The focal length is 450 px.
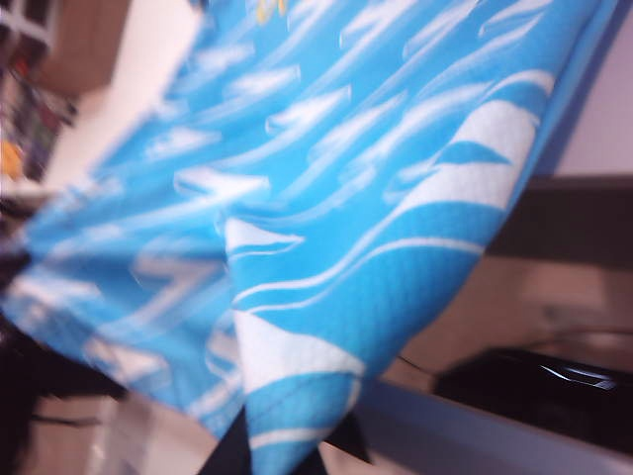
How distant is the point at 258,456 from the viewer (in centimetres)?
7.9
